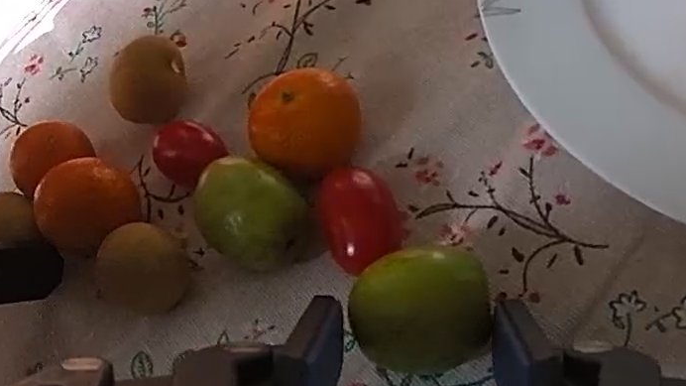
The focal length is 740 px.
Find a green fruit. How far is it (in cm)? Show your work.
Location: (420, 305)
Endpoints: (419, 247), (419, 373)
Span in the image = 373 - 247 = 126 px
Real span ≈ 2.5 cm
Distance from the camera = focal length × real span / span in the image = 740 × 2.5 / 126 = 14.7 cm
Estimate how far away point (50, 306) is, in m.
0.208
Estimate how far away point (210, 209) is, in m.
0.190
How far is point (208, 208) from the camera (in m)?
0.191
